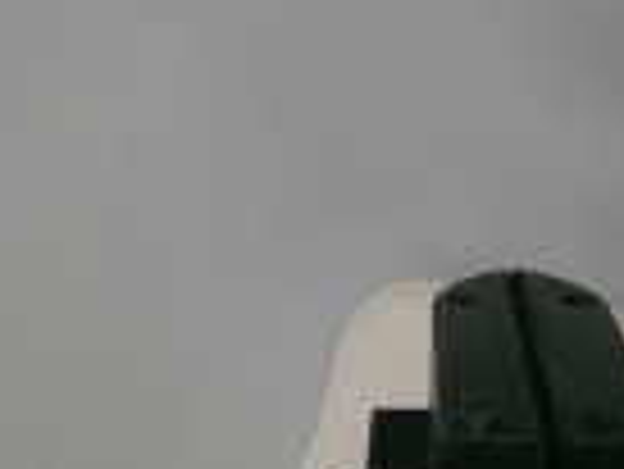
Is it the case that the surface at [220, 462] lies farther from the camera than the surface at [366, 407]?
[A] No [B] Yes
B
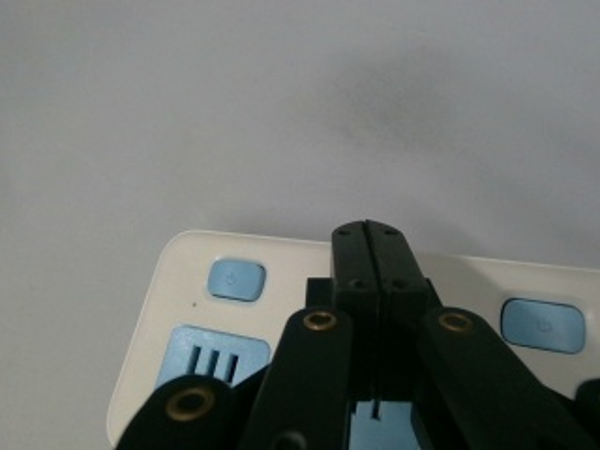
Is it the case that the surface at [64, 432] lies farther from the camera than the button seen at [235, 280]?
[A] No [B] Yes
B
